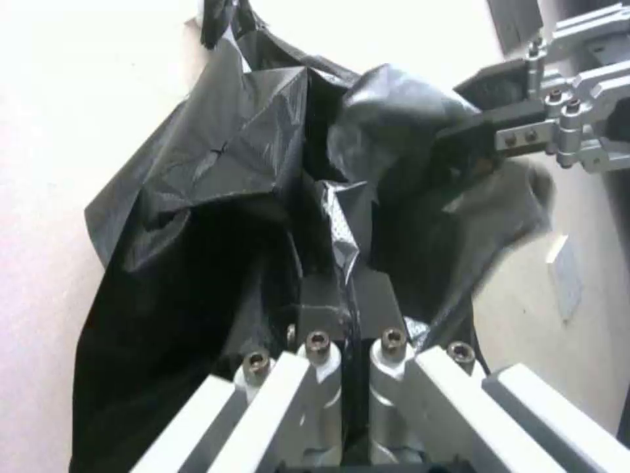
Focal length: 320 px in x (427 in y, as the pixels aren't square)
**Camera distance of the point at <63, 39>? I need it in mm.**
221 mm

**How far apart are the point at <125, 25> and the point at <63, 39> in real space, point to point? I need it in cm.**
4.2 cm

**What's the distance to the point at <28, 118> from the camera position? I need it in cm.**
20.8 cm

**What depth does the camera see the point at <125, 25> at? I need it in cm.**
24.2 cm

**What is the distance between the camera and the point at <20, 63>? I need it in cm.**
20.8 cm

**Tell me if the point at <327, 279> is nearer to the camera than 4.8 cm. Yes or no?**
no

